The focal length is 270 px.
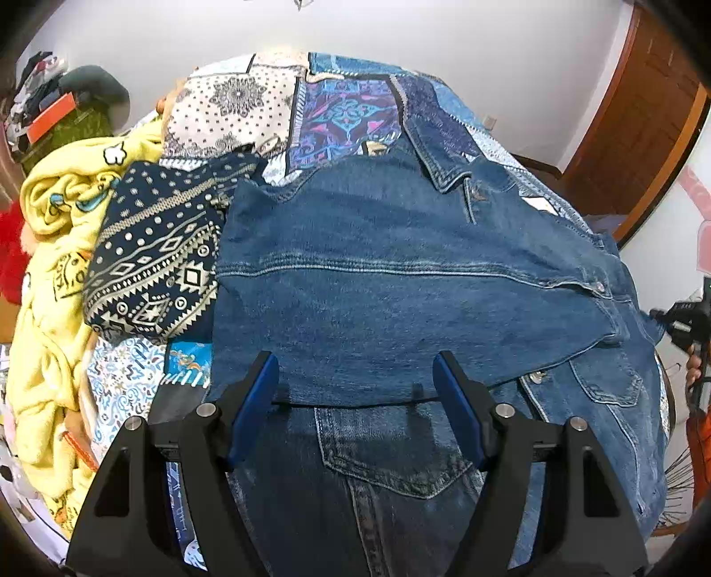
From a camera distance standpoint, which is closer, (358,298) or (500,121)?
(358,298)

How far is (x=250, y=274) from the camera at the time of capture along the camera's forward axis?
19.1 centimetres

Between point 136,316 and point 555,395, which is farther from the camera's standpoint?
point 136,316

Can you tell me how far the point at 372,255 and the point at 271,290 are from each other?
3.15 inches

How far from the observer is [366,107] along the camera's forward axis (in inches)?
15.94

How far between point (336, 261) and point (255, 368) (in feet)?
0.38

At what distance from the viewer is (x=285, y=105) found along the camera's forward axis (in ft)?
1.35

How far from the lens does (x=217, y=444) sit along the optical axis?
0.06 m

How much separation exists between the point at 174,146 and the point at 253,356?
38.9cm

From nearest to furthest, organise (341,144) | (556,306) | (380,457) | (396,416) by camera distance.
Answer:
(380,457)
(396,416)
(556,306)
(341,144)

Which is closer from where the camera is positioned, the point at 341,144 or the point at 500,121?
the point at 341,144

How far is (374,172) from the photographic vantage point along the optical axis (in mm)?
257

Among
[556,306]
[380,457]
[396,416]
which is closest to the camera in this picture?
[380,457]

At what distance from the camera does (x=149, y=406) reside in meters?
0.17

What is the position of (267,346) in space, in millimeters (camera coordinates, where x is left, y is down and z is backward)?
(57, 39, -166)

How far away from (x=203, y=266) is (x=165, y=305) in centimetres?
5.2

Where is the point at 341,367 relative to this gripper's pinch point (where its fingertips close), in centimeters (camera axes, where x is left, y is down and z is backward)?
(0.9, 1.5, -3.1)

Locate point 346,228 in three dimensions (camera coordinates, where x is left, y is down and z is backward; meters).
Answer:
(0.008, -0.047, -0.219)

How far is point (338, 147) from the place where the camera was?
0.36m

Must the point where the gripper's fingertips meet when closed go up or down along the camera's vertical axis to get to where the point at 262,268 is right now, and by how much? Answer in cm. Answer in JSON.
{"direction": "up", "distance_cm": 4.8}

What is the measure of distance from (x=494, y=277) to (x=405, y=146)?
175 millimetres

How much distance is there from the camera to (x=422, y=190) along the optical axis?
0.26 meters

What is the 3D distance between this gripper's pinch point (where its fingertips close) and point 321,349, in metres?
0.04

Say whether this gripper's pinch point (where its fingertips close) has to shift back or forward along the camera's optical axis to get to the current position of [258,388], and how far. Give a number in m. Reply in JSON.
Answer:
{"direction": "back", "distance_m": 0.041}

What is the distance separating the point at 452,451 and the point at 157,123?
587 mm

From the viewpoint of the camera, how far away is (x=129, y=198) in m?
0.22

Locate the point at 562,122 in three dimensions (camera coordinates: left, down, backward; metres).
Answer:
(-1.495, -1.188, -1.273)
